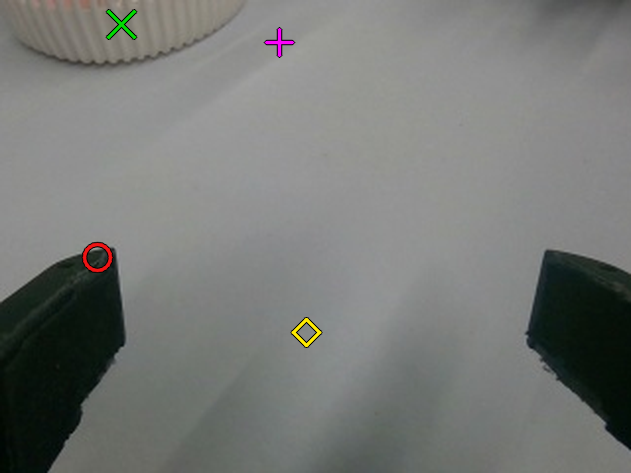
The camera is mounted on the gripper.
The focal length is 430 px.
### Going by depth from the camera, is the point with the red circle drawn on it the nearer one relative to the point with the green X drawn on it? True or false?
True

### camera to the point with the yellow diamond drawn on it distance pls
0.145m

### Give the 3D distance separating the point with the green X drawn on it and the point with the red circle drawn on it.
0.172m

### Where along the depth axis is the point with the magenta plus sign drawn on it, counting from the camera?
0.252m

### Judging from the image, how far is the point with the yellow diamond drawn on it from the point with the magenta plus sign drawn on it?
0.183m

